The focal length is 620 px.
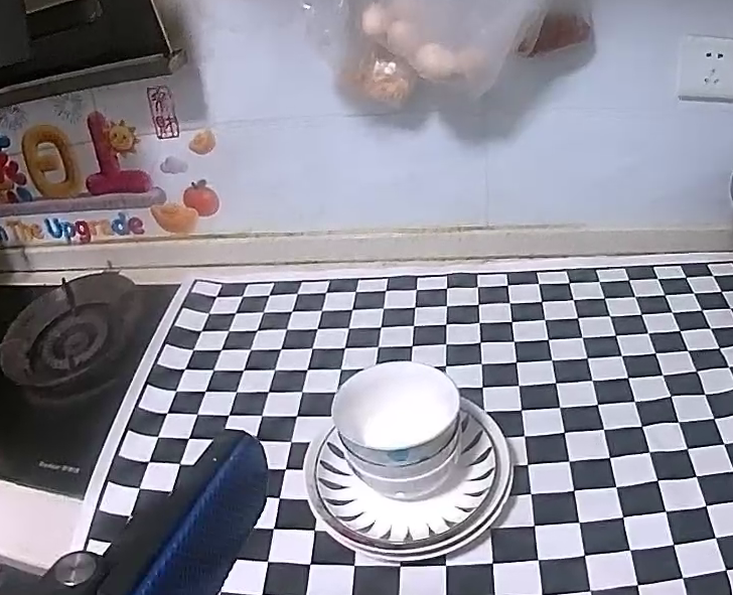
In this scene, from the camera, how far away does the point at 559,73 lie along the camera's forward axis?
0.783 metres

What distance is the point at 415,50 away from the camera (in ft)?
2.389

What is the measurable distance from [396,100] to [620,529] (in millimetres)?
602

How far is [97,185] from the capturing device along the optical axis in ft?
3.361

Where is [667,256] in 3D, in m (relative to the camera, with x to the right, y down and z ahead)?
(0.482, -0.065, 0.909)

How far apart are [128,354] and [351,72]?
1.711 ft

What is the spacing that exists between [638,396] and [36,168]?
42.21 inches

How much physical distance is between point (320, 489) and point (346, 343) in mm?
268

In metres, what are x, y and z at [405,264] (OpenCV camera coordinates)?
(0.062, -0.053, 0.991)

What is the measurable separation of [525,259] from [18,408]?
0.838 m

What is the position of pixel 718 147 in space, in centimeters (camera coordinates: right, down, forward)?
(52.2, -22.7, 79.7)

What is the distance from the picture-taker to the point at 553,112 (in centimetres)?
81.9

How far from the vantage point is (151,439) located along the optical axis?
2.500ft

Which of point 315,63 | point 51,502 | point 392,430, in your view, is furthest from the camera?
point 315,63

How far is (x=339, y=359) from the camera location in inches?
32.99

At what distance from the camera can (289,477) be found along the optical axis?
69.2 centimetres

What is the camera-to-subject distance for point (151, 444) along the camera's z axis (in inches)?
29.67

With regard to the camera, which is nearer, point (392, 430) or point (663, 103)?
point (392, 430)

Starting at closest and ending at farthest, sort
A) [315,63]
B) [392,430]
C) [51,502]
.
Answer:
[392,430]
[51,502]
[315,63]

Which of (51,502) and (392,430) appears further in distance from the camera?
(51,502)

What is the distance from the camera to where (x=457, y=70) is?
0.726 meters

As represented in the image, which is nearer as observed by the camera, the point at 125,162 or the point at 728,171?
the point at 728,171

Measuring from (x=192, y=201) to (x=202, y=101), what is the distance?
0.185 m
